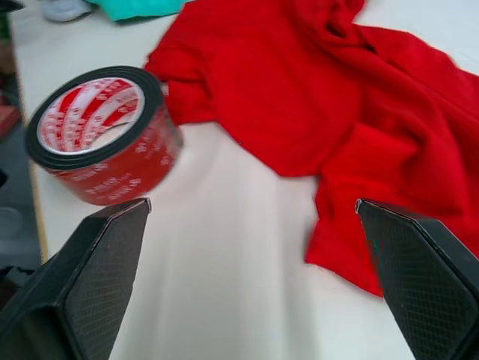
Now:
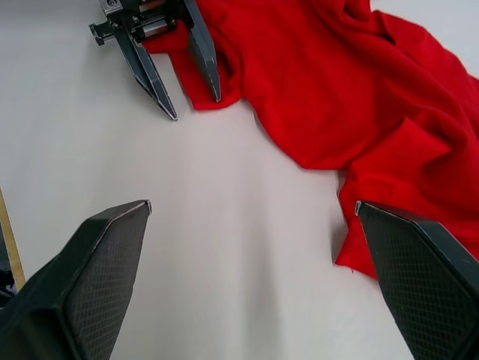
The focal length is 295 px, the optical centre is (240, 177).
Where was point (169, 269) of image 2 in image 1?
[158, 269]
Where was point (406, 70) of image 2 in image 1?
[386, 76]
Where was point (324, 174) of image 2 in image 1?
[301, 180]
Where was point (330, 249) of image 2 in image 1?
[300, 249]
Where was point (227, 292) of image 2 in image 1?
[205, 287]
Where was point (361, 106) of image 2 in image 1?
[342, 115]
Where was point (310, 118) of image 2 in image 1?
[291, 131]
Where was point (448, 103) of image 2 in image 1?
[424, 103]
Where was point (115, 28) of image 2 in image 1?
moved
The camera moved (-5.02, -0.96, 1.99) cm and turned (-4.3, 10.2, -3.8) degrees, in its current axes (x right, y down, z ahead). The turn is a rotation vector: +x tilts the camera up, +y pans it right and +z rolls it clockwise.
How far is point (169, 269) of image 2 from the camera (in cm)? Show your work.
Match in image 1: (158, 269)
Lens distortion: small
With the camera's turn undone = (158, 269) rotated by (4.3, -10.2, 3.8) degrees = (95, 243)
Disparity in x = 95 - 169 = -74 px
Pixels from centre = 95 - 240 = -145 px
Depth = (focal length · move right - pixels from centre · move ahead) / disparity = (295 · (-5.02) - (-145) · 1.99) / (-74) = (-1480.9 - (-288.55)) / (-74) = -1192.35 / (-74) = 16.1 cm
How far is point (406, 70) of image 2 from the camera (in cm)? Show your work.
Match in image 1: (386, 76)
Lens distortion: small
With the camera's turn undone = (386, 76) rotated by (4.3, -10.2, 3.8) degrees = (335, 67)
Disparity in x = 335 - 406 = -71 px
Pixels from centre = 335 - 240 = 95 px
Depth = (focal length · move right - pixels from centre · move ahead) / disparity = (295 · (-5.02) - 95 · 1.99) / (-71) = (-1480.9 - 189.05) / (-71) = -1669.95 / (-71) = 23.5 cm
